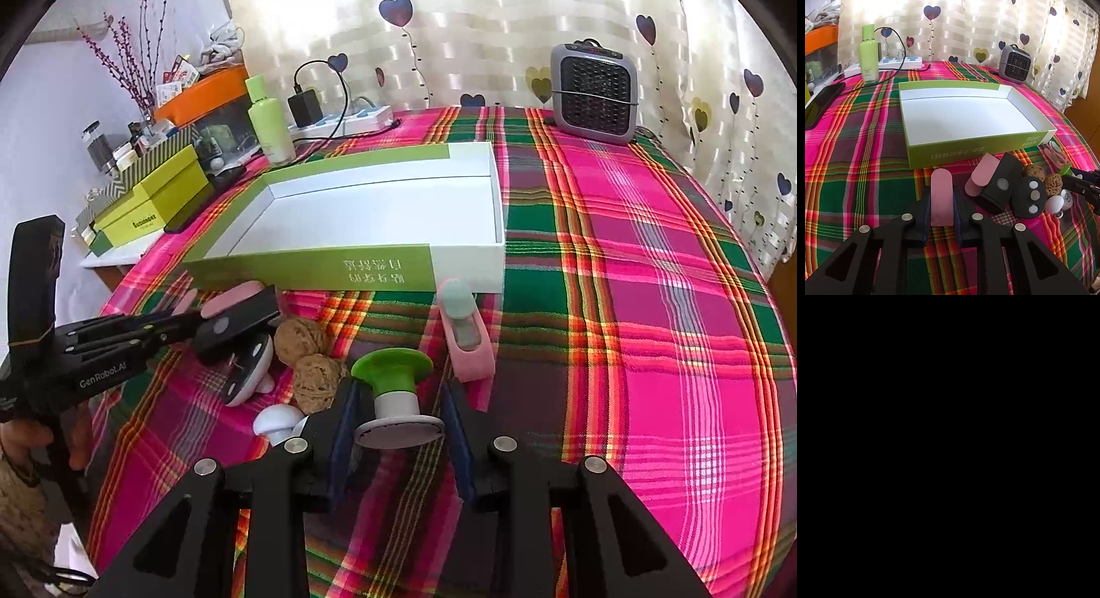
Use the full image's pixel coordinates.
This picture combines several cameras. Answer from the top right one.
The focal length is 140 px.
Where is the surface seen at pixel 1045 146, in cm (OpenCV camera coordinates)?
(16.9, -0.5, 21.3)

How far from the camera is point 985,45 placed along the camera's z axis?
480 millimetres

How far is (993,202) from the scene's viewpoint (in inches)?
4.28

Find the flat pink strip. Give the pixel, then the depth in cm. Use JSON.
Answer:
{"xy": [941, 195], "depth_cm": 10.5}

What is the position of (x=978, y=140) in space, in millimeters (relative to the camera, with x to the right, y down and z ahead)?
(26, -7, 137)

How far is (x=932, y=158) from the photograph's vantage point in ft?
0.440

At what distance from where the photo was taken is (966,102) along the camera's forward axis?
9.82 inches

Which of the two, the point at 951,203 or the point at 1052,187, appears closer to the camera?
the point at 951,203

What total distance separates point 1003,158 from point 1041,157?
96mm

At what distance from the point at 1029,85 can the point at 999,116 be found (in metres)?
0.414

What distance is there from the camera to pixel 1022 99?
10.12 inches

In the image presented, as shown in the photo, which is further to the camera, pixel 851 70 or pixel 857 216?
pixel 851 70

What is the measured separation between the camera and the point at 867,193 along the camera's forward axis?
0.111 metres

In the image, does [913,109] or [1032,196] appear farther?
[913,109]

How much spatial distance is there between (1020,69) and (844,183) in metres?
0.548

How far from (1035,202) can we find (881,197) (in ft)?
0.500

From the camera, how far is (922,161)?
133 mm

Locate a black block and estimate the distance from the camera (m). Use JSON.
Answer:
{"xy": [1003, 184], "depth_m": 0.122}

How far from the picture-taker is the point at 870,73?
0.251 meters
